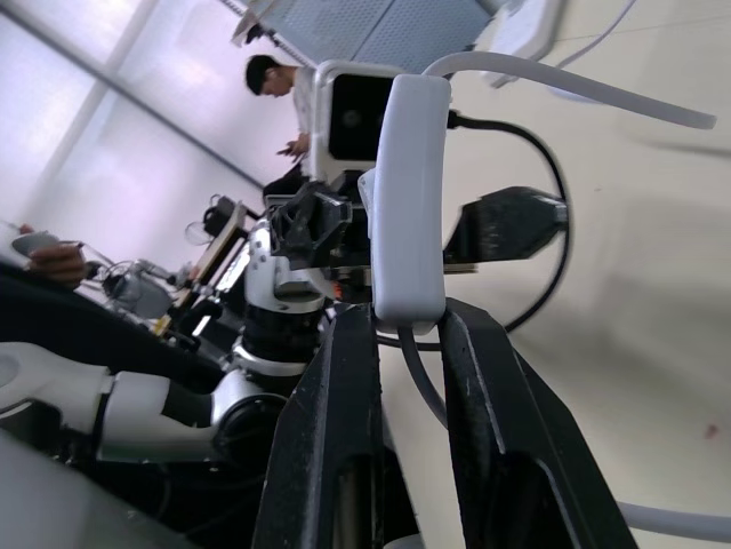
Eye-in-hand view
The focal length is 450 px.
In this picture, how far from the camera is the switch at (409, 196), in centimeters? 9.4
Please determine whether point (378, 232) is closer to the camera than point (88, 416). Yes.
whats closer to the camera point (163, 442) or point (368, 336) point (368, 336)
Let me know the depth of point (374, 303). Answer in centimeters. 9.4
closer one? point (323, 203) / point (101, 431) point (323, 203)
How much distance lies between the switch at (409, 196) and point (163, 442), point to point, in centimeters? 32.4
